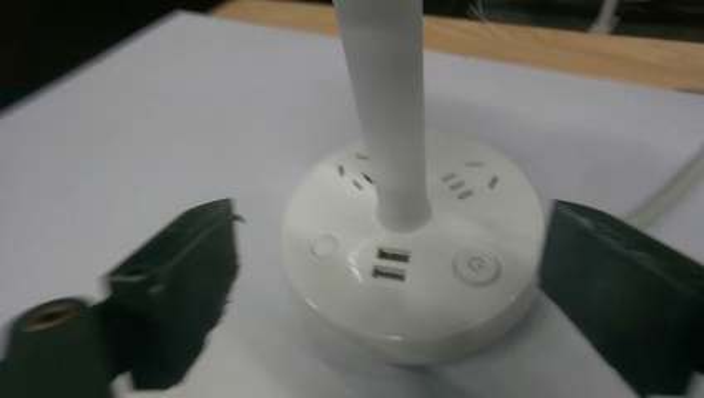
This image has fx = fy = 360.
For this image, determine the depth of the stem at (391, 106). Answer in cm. 11.0 cm
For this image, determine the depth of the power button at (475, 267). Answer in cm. 13.7 cm
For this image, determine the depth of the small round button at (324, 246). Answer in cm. 15.7 cm
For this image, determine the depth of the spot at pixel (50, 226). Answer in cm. 24.4 cm
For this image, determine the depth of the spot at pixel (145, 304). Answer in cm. 5.8 cm
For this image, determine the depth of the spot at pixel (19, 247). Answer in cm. 23.5 cm
